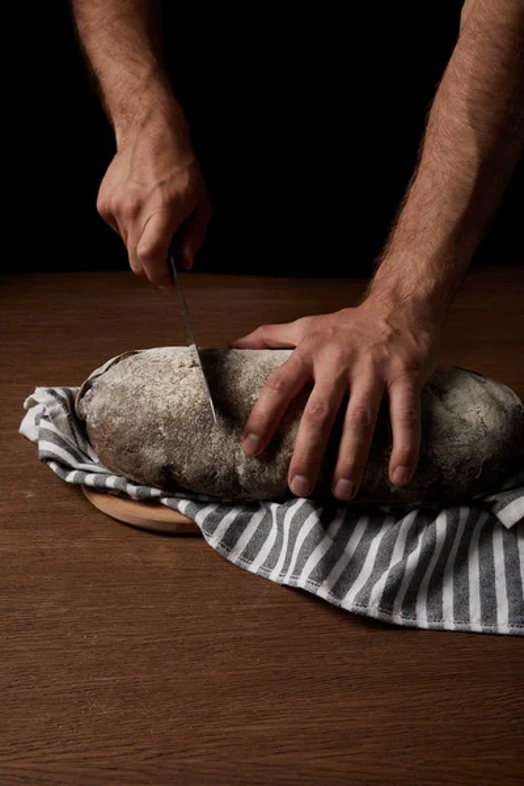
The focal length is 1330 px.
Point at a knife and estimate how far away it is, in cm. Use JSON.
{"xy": [191, 333], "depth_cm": 108.6}
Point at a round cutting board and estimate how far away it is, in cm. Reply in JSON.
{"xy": [142, 514], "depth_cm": 108.9}
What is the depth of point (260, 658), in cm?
97.1
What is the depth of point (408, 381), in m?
1.07
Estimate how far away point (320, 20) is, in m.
1.37
